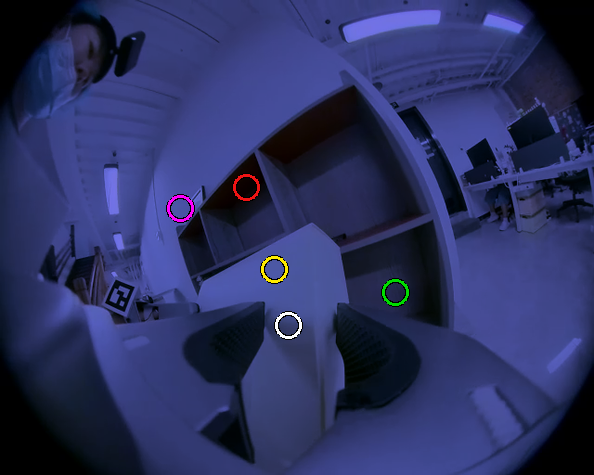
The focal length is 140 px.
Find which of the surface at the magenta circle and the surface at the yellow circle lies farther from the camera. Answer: surface at the magenta circle
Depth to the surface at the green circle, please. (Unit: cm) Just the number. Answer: 31.7
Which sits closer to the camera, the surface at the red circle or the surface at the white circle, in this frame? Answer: surface at the white circle
